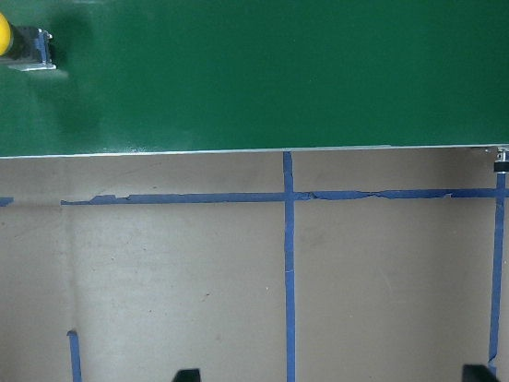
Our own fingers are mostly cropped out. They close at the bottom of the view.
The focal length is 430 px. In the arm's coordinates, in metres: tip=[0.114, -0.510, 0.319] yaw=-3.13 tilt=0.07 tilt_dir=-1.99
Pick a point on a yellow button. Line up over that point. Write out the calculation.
Yellow button: at (5, 28)
Spot straight below the gripper: (300, 257)
Gap right in the image: about -0.228 m
Gap up in the image: about 0.203 m
Image right, in the arm's axes = (cos(yaw), sin(yaw)) = (cos(-3.13), sin(-3.13)) = (-1.000, -0.012)
Image up, in the arm's axes = (-sin(yaw), cos(yaw)) = (0.012, -1.000)
Move = gap right * image right + gap up * image up = -0.228 * (-1.000, -0.012) + 0.203 * (0.012, -1.000) = (0.230, -0.200) m
Goal = tip + move = (0.114, -0.510) + (0.230, -0.200) = (0.344, -0.710) m
Length of the move = sqrt(0.230^2 + (-0.200)^2) = 0.305 m
Lined up before the move (within 0.02 m)? 0.305 >= 0.02, so no
